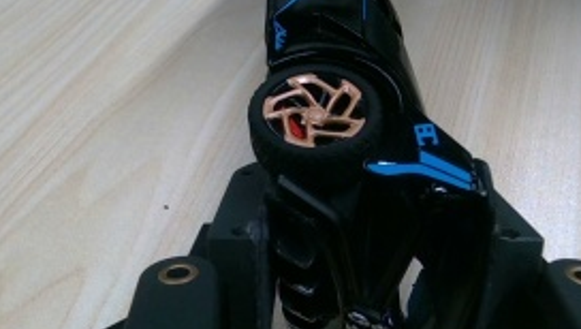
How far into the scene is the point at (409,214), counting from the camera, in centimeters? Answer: 8.0 centimeters
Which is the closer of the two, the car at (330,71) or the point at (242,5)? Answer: The car at (330,71)
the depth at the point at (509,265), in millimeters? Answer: 68 millimeters
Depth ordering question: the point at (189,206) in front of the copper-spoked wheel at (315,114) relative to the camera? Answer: No
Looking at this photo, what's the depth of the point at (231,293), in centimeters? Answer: 7.2 centimeters
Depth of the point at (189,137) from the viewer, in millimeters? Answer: 162 millimeters
